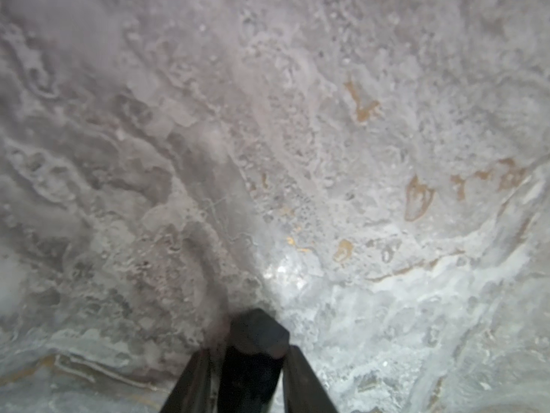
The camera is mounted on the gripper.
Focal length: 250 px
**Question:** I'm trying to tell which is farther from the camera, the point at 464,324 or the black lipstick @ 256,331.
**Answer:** the point at 464,324

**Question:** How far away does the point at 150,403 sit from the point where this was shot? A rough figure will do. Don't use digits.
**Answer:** nine centimetres

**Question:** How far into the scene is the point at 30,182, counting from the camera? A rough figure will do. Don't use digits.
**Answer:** six centimetres

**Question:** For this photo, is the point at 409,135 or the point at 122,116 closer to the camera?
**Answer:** the point at 122,116

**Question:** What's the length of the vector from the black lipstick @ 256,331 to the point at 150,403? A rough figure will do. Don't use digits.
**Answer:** five centimetres

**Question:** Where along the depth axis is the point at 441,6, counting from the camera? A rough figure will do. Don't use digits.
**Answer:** eight centimetres

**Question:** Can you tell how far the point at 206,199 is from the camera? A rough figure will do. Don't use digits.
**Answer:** seven centimetres

